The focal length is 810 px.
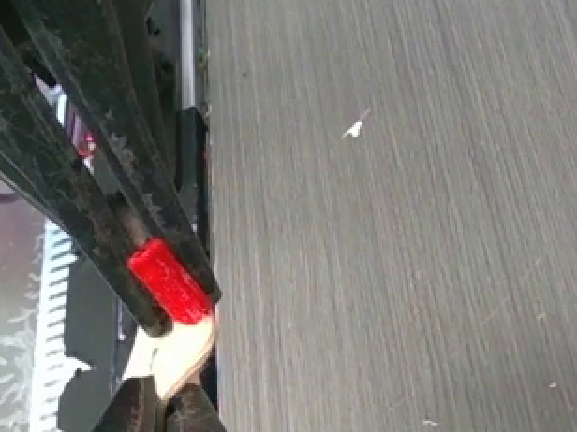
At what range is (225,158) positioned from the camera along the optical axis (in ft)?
1.789

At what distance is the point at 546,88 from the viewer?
18.29 inches

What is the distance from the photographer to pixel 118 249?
14.3 cm

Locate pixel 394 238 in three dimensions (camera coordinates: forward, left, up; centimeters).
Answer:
(45.6, -5.6, -1.3)

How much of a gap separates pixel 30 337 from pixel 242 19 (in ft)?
0.903

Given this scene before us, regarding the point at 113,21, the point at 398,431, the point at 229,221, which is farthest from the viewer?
the point at 229,221

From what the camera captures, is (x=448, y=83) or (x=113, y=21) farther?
(x=448, y=83)

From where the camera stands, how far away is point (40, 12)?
13.0 centimetres

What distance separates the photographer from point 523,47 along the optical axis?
0.485m

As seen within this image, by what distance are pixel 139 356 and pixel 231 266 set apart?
354 millimetres

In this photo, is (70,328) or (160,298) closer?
(160,298)

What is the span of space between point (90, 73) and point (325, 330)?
12.88 inches

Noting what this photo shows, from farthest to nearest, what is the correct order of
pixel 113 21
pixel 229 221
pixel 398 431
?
1. pixel 229 221
2. pixel 398 431
3. pixel 113 21

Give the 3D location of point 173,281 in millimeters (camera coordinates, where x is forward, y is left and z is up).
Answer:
(138, 20, -11)

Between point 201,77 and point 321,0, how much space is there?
3.88 inches

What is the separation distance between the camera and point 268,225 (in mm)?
500

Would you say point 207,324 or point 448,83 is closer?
point 207,324

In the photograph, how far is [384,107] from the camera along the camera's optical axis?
1.665ft

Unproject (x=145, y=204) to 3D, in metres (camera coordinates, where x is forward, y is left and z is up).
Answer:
(0.142, 0.026, 0.002)

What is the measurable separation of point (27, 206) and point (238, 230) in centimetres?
19.6

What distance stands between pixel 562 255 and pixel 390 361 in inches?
3.81

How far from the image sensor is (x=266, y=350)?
0.455 m

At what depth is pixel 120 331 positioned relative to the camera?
0.505 m
